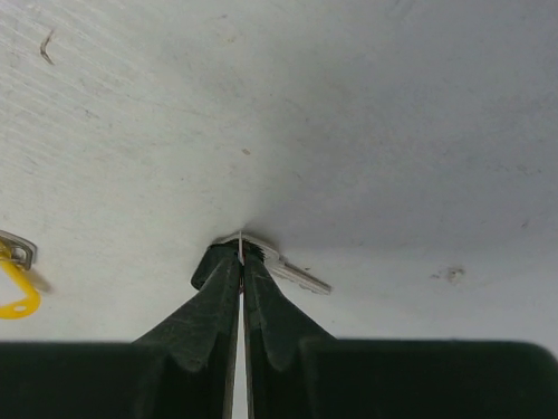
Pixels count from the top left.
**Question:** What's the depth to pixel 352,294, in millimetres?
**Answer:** 184

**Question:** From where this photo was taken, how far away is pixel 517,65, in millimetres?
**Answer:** 93

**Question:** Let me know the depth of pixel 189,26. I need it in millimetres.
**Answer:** 91

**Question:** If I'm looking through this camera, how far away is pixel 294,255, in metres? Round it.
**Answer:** 0.16

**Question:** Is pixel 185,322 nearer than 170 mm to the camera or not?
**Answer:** yes

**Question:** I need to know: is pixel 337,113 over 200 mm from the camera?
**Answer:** no

